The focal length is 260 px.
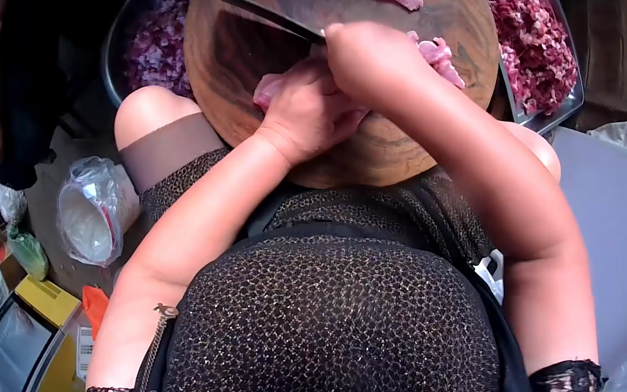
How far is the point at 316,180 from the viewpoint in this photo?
36.1 cm

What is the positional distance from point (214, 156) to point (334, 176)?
166 mm

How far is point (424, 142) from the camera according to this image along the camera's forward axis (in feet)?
0.62

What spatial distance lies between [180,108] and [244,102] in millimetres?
85

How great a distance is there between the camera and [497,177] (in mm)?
159

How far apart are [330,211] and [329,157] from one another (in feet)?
0.28

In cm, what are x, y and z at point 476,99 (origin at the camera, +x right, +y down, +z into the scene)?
(24.6, -15.1, 32.0)

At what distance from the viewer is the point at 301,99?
262 mm

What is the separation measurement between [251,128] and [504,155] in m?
0.29

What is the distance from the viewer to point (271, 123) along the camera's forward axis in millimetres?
286

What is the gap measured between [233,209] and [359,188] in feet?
0.61

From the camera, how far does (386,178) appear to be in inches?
14.20

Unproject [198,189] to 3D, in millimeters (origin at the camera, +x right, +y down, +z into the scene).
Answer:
(-123, -7, 258)

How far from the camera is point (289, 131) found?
0.28 metres

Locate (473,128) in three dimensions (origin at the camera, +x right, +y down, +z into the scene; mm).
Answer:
(123, -54, 169)

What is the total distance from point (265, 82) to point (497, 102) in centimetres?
48.0

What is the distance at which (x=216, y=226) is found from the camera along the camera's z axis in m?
0.24

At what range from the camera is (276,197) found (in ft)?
1.16
